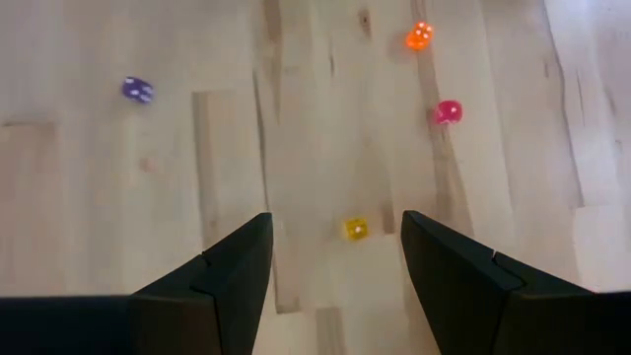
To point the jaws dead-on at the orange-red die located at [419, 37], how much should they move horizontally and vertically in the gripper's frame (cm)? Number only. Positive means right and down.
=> (+6.4, -6.7)
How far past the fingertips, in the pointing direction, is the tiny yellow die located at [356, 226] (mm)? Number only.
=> 98
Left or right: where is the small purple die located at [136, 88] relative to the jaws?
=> left
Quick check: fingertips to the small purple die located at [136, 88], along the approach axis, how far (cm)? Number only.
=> 11.5
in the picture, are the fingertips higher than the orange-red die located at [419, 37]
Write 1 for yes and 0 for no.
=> 0
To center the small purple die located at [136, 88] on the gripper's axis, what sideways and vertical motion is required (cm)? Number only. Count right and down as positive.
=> (-12.5, -3.6)
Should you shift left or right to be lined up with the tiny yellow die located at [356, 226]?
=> right
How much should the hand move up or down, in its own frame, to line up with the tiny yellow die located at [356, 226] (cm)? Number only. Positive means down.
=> +5.4
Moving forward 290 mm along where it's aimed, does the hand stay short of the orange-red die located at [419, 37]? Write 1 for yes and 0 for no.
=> 0
